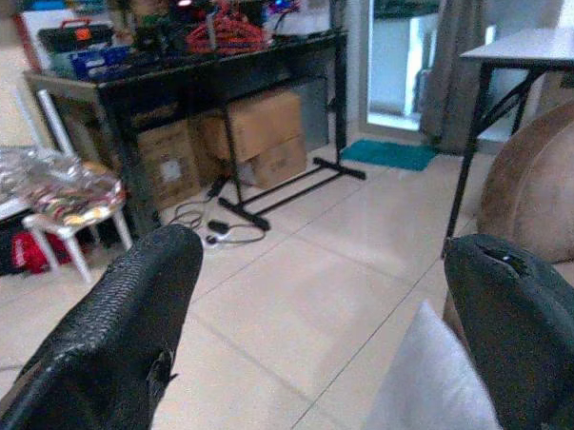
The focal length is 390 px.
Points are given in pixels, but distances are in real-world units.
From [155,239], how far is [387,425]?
0.72 m

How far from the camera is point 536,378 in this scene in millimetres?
66

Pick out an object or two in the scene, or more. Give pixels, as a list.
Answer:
- black rack [225, 76]

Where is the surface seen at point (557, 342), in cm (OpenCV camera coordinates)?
(4.4, 2.1, 6.2)

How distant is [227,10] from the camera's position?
140.1cm

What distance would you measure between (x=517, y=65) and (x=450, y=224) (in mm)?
533

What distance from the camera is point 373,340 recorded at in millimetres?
1135

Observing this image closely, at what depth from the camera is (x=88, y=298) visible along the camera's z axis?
0.07 meters

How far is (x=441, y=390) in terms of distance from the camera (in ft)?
1.93

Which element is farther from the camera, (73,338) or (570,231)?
(570,231)

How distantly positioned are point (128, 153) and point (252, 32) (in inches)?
25.29

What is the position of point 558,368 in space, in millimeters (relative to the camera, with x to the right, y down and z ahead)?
(44, 25, 61)

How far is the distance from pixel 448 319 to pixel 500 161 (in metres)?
0.34

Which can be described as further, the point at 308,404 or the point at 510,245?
the point at 308,404

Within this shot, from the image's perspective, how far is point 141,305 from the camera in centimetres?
6.9

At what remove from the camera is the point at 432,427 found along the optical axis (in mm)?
571

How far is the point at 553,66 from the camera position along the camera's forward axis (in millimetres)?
933

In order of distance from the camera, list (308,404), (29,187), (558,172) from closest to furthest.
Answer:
(558,172) < (308,404) < (29,187)
